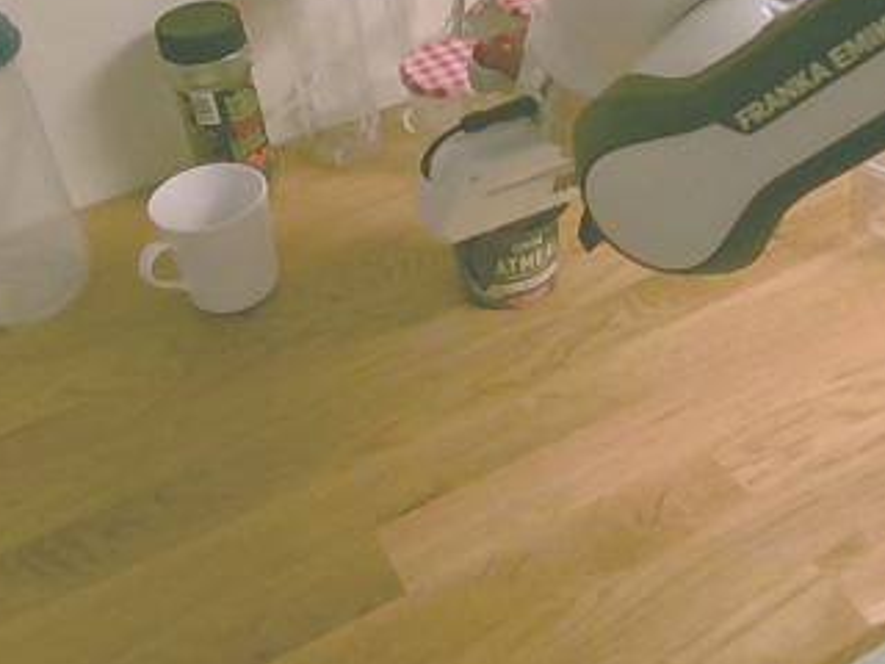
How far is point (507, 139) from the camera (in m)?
0.605
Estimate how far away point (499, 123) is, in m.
0.594
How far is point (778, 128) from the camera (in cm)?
40.9
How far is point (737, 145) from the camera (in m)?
0.422
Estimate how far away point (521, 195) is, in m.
0.644
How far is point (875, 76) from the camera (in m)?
0.378
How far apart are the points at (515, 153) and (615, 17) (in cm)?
11.4
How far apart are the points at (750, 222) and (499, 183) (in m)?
0.216
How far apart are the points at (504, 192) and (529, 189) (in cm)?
1.9
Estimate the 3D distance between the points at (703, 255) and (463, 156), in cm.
18.2
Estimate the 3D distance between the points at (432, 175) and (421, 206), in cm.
3.8
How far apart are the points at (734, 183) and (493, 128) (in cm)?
19.9
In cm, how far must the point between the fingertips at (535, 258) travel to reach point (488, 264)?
6.5
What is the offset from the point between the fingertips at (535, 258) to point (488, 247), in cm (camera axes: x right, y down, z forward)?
-3.0, -1.0, -7.7
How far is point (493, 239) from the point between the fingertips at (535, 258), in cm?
8.8
